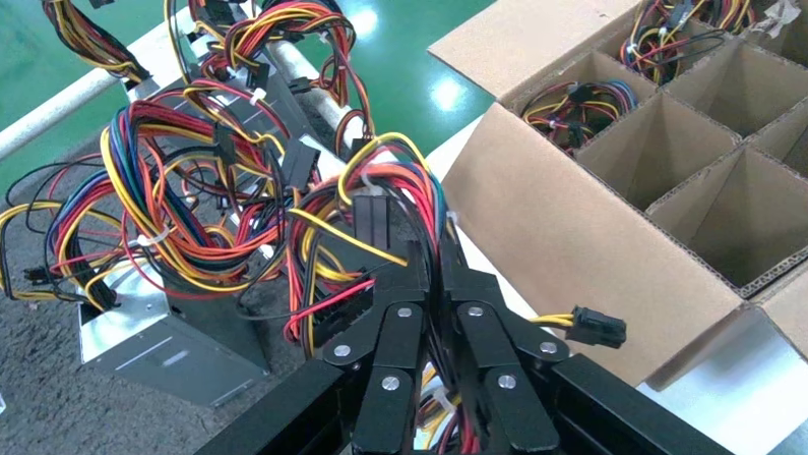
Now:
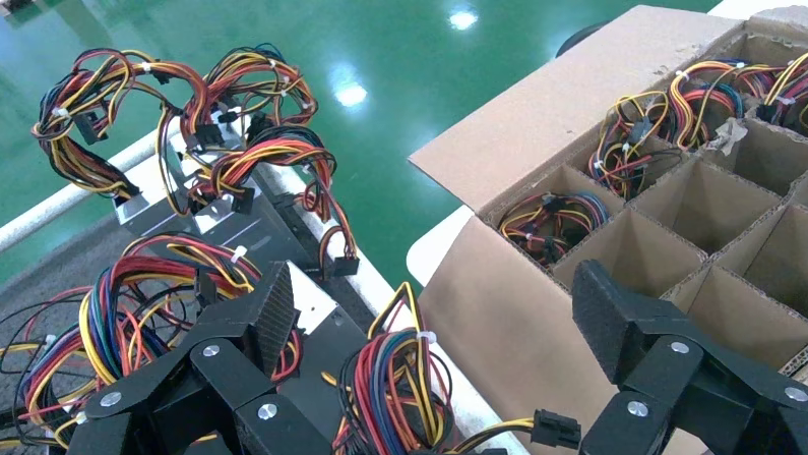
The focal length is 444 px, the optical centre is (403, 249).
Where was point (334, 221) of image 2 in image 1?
[352, 103]
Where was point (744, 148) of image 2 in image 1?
[794, 30]
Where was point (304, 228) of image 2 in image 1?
[320, 121]
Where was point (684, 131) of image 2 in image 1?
[729, 15]
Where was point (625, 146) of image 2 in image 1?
[662, 30]
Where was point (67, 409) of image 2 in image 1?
[92, 265]
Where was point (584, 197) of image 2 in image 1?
[613, 85]
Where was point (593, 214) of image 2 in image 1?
[621, 102]
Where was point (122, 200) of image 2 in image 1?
[132, 83]
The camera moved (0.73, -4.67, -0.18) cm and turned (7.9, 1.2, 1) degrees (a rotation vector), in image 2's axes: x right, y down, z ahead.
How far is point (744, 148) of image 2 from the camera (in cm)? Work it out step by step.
Match in image 1: (794, 30)
Lens distortion: small
Without the rotation = (794, 30) rotated by (-7.9, -1.2, -1) degrees = (754, 99)
Disparity in y = 99 - 148 = -49 px
Pixels from centre = 99 - 249 = -150 px
Depth = (focal length · move down - pixels from centre · move ahead) / disparity = (444 · (-4.67) - (-150) · (-0.18)) / (-49) = (-2073.48 - 27) / (-49) = -2100.48 / (-49) = 42.9 cm
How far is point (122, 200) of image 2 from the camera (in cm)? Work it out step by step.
Match in image 1: (132, 83)
Lens distortion: small
Without the rotation = (132, 83) rotated by (-7.9, -1.2, -1) degrees = (128, 153)
Disparity in y = 153 - 200 = -47 px
Pixels from centre = 153 - 249 = -96 px
Depth = (focal length · move down - pixels from centre · move ahead) / disparity = (444 · (-4.67) - (-96) · (-0.18)) / (-47) = (-2073.48 - 17.28) / (-47) = -2090.76 / (-47) = 44.5 cm
